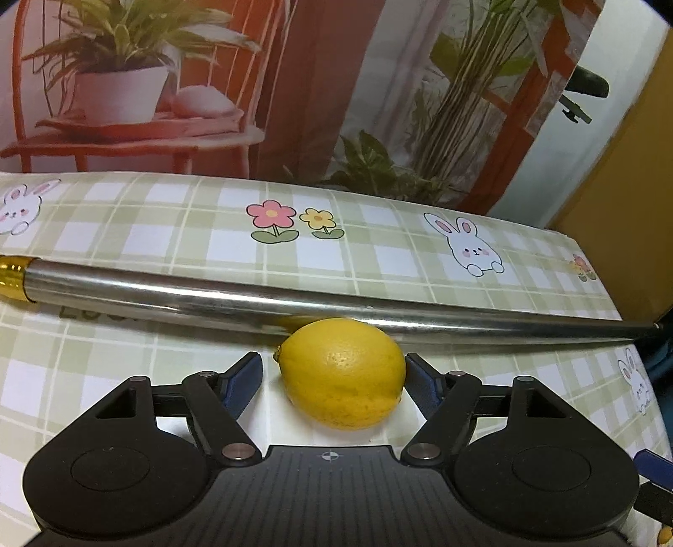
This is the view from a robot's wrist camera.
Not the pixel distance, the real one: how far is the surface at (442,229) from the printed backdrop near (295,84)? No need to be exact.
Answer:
My estimate is 27 centimeters.
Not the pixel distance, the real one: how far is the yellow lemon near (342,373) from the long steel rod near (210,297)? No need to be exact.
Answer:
My estimate is 8 centimeters.
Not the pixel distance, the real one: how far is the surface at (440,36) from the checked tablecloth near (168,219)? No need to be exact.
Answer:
My estimate is 41 centimeters.
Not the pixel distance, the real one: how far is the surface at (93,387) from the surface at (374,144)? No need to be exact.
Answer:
My estimate is 47 centimeters.
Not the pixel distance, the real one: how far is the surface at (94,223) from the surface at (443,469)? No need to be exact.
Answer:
My estimate is 27 centimeters.
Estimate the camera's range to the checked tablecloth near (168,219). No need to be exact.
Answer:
About 22 centimeters from the camera.
